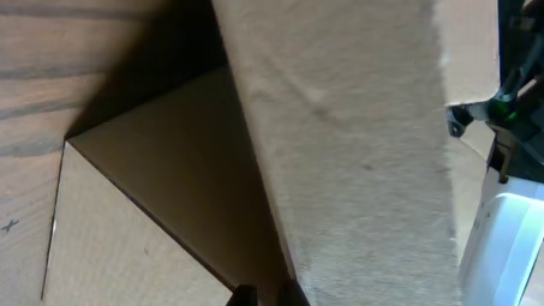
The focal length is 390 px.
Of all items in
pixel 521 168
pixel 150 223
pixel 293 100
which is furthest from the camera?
pixel 521 168

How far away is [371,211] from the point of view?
75 mm

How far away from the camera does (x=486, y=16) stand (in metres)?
0.218

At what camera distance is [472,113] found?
37.5 centimetres

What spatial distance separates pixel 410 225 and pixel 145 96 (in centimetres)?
10.7

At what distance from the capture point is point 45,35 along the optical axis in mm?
86

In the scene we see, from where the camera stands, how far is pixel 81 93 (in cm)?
11.0

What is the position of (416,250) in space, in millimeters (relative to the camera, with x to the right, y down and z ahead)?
(28, 19, 76)

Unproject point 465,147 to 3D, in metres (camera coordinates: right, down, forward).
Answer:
(0.392, -0.012, 0.799)

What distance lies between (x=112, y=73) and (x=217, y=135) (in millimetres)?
48

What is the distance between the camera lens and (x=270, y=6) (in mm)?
61

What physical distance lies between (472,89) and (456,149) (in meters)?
0.630

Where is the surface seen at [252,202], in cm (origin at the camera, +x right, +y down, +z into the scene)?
(-0.7, 1.7, 13.2)

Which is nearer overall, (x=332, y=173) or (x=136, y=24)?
(x=332, y=173)

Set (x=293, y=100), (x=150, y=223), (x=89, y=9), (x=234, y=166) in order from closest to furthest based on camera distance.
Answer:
(x=293, y=100), (x=89, y=9), (x=150, y=223), (x=234, y=166)

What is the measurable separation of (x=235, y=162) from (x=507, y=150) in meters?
0.319

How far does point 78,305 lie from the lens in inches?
6.88

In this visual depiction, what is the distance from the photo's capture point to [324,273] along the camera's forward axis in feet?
0.283

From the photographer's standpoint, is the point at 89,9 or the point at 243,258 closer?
the point at 89,9

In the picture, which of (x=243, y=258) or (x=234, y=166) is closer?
(x=243, y=258)

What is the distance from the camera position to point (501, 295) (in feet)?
1.334

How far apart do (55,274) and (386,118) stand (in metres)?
0.170

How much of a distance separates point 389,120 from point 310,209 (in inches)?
0.95
